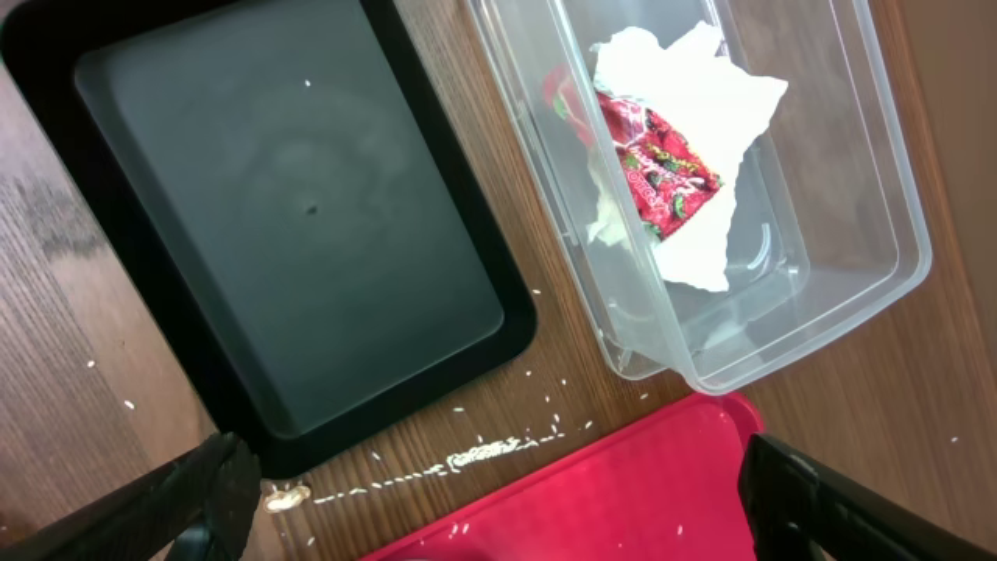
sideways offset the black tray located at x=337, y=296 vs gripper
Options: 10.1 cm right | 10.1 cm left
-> 10.1 cm left
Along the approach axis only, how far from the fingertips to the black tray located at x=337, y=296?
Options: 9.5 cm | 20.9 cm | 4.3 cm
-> 20.9 cm
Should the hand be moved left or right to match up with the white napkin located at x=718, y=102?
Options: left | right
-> right
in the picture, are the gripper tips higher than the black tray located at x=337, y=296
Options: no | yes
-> no
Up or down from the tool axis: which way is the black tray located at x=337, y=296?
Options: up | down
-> down
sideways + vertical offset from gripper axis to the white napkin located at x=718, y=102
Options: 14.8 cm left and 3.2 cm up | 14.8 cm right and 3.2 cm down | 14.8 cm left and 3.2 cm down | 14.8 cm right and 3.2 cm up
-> 14.8 cm right and 3.2 cm up
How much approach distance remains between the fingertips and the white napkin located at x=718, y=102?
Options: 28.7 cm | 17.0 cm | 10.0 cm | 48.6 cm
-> 28.7 cm
